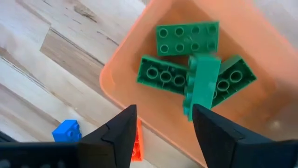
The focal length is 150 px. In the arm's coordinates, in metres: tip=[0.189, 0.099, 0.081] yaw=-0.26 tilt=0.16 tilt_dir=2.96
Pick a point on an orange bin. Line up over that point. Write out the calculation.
Orange bin: pixel (121, 89)
Going straight down, the gripper lands at: (171, 78)
Gap right in the image ≈ -0.068 m
Gap up in the image ≈ -0.025 m
Image right, in the arm's axes = (cos(yaw), sin(yaw)) = (cos(-0.26), sin(-0.26)) = (0.966, -0.257)
Image up, in the arm's axes = (-sin(yaw), cos(yaw)) = (0.257, 0.966)
Move = gap right × image right + gap up × image up = -0.068 × (0.966, -0.257) + (-0.025) × (0.257, 0.966) = (-0.072, -0.007) m
Goal = tip + move = (0.189, 0.099) + (-0.072, -0.007) = (0.117, 0.092) m
Distance to move = √((-0.072)² + (-0.007)²) = 0.072 m
Lined up before the move (within 0.02 m)? 0.072 ≥ 0.02, so no
